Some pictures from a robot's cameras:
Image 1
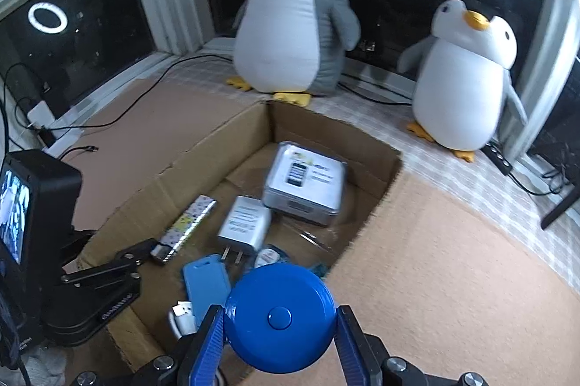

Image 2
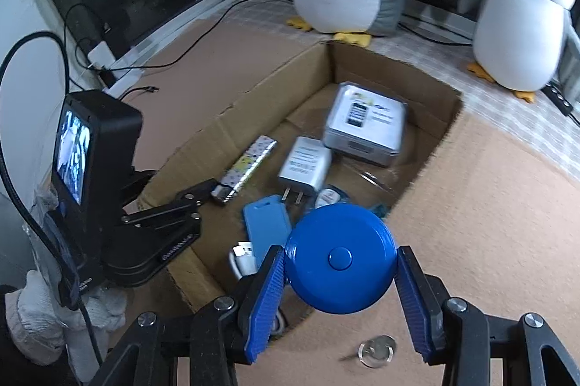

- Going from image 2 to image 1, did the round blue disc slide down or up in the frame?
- down
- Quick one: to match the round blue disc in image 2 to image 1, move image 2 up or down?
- down
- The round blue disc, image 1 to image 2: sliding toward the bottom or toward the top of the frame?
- toward the top
